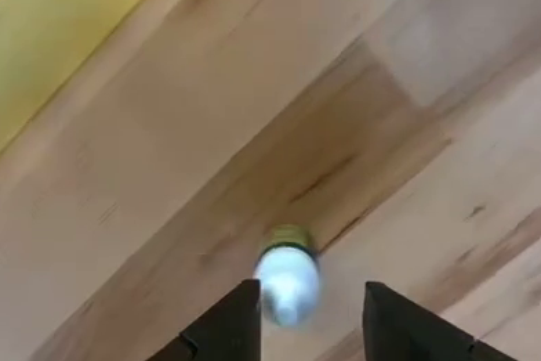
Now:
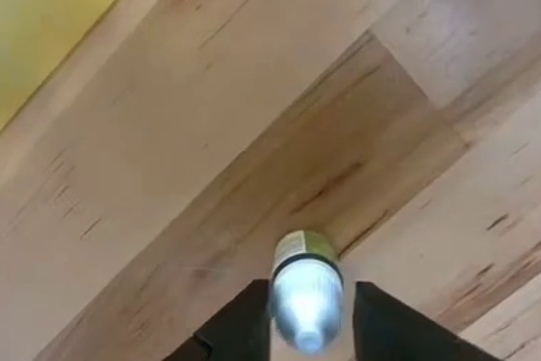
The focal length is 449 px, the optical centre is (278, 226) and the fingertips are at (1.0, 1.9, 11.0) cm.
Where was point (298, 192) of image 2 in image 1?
[296, 183]
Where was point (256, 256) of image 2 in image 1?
[257, 242]
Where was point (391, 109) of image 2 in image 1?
[378, 110]
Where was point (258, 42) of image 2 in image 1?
[261, 47]
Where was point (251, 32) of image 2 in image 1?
[255, 38]
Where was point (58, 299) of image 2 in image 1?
[71, 283]
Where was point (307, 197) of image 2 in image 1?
[303, 187]
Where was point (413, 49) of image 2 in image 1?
[398, 55]
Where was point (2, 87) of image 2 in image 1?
[30, 84]
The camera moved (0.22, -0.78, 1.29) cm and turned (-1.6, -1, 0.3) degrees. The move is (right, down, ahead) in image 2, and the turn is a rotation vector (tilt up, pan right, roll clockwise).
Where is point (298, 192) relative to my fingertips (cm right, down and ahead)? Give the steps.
In image 1: (296, 183)
Lens distortion: small
Corrected for the turn = (296, 183) rotated by (1.6, 1, -0.3) degrees = (304, 170)
Shift in y = 170 − 192 = -22 px
Pixels from centre = 170 − 226 = -56 px
Depth = (focal length × move down − pixels from centre × move ahead) ÷ shift = (449 × (-0.78) − (-56) × 1.29) ÷ (-22) = (-350.22 − (-72.24)) ÷ (-22) = -277.98 ÷ (-22) = 12.6 cm
Right of the camera = (x − centre x) × depth ÷ focal length = (298 − 278) × 12.6 ÷ 449 = 0.6 cm
Down from the camera = (y − centre y) × depth ÷ focal length = (192 − 226) × 12.6 ÷ 449 = -1.0 cm
From the fingertips = (right, down, depth) − fingertips = (0.6, -1.0, 12.6) − (1.0, 1.9, 11.0) = (-0.4, -2.9, 1.6) cm
Is that point where the fingertips would close? no
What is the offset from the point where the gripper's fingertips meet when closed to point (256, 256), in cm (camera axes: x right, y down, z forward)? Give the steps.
In image 1: (257, 242)
Lens distortion: small
Corrected for the turn = (257, 242) rotated by (1.6, 1, -0.3) degrees = (265, 230)
Shift in y = 230 − 256 = -26 px
Pixels from centre = 230 − 226 = 4 px
Depth = (focal length × move down − pixels from centre × move ahead) ÷ shift = (449 × (-0.78) − 4 × 1.29) ÷ (-26) = (-350.22 − 5.16) ÷ (-26) = -355.38 ÷ (-26) = 13.7 cm
Right of the camera = (x − centre x) × depth ÷ focal length = (256 − 278) × 13.7 ÷ 449 = -0.7 cm
Down from the camera = (y − centre y) × depth ÷ focal length = (256 − 226) × 13.7 ÷ 449 = 0.9 cm
From the fingertips = (right, down, depth) − fingertips = (-0.7, 0.9, 13.7) − (1.0, 1.9, 11.0) = (-1.7, -1.0, 2.7) cm
Is that point where the fingertips would close? no
